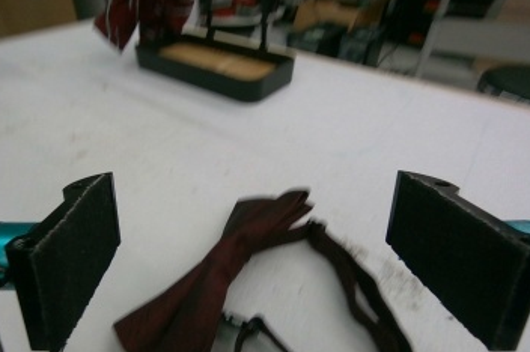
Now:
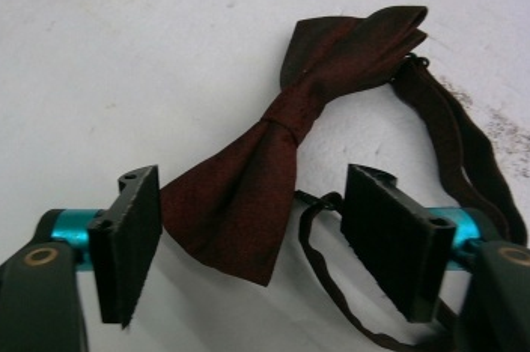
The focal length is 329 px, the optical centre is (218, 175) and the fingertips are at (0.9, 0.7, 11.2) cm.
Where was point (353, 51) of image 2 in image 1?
[264, 216]
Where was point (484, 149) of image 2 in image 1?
[372, 285]
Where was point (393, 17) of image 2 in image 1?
[288, 195]
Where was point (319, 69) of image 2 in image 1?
[243, 227]
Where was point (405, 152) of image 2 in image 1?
[321, 290]
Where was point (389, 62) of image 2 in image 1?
[290, 223]
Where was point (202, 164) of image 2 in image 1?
[158, 294]
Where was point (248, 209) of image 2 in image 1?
[186, 321]
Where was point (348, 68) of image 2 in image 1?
[262, 226]
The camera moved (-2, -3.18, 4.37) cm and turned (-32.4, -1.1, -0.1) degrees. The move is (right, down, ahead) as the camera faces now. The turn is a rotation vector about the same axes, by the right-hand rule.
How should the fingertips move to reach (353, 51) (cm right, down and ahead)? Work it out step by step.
In image 1: (264, 216)
Lens distortion: small
Without the rotation = (264, 216) rotated by (32.4, 1.1, 0.1) degrees = (276, 19)
Shift in x = 276 - 353 = -77 px
Pixels from centre = 276 - 218 = 58 px
Depth = (focal length × move right - pixels from centre × move ahead) / shift = (329 × (-2) - 58 × 4.37) / (-77) = (-658 - 253.46) / (-77) = -911.46 / (-77) = 11.8 cm
Right of the camera = (x - centre x) × depth / focal length = (353 - 218) × 11.8 / 329 = 4.8 cm
Down from the camera = (y - centre y) × depth / focal length = (51 - 175) × 11.8 / 329 = -4.4 cm
From the fingertips = (right, down, depth) - fingertips = (4.8, -4.4, 11.8) - (0.9, 0.7, 11.2) = (3.9, -5.1, 0.6) cm
Is that point where the fingertips would close? no
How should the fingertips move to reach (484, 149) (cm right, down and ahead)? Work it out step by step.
In image 1: (372, 285)
Lens distortion: small
Without the rotation = (372, 285) rotated by (32.4, 1.1, 0.1) degrees = (376, 94)
Shift in x = 376 - 484 = -108 px
Pixels from centre = 376 - 218 = 158 px
Depth = (focal length × move right - pixels from centre × move ahead) / shift = (329 × (-2) - 158 × 4.37) / (-108) = (-658 - 690.46) / (-108) = -1348.46 / (-108) = 12.5 cm
Right of the camera = (x - centre x) × depth / focal length = (484 - 218) × 12.5 / 329 = 10.1 cm
Down from the camera = (y - centre y) × depth / focal length = (149 - 175) × 12.5 / 329 = -1.0 cm
From the fingertips = (right, down, depth) - fingertips = (10.1, -1.0, 12.5) - (0.9, 0.7, 11.2) = (9.2, -1.7, 1.3) cm
Is that point where the fingertips would close? no
